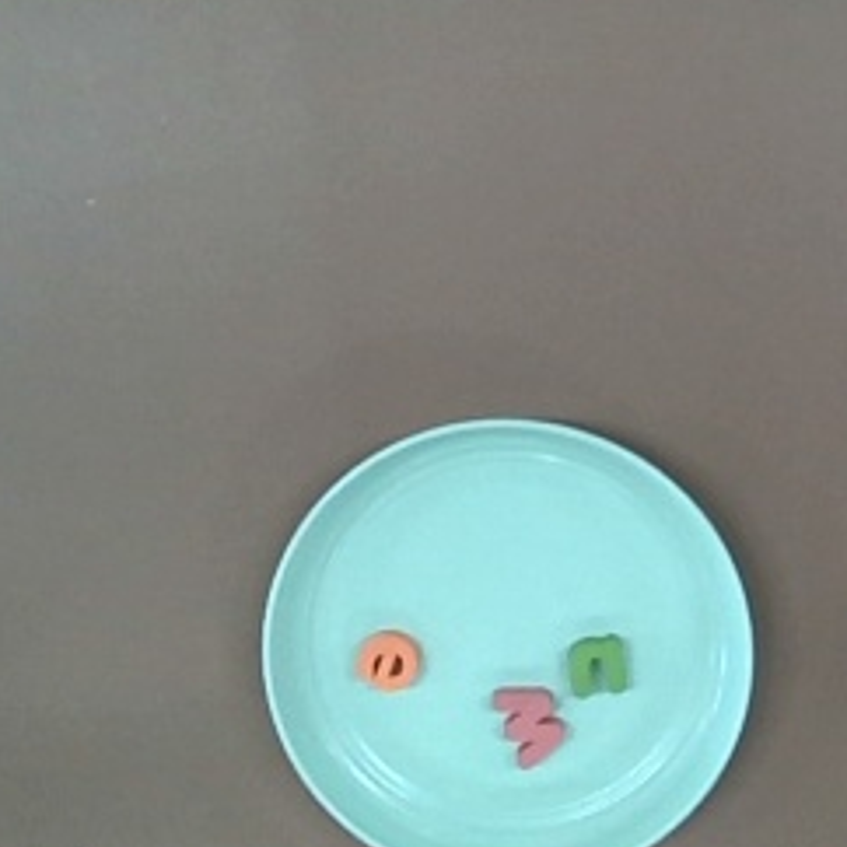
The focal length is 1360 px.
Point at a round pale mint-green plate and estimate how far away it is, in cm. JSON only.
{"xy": [502, 544], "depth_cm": 56.0}
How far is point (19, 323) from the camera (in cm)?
55.8
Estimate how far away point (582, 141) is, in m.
0.539
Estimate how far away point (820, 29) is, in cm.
52.9
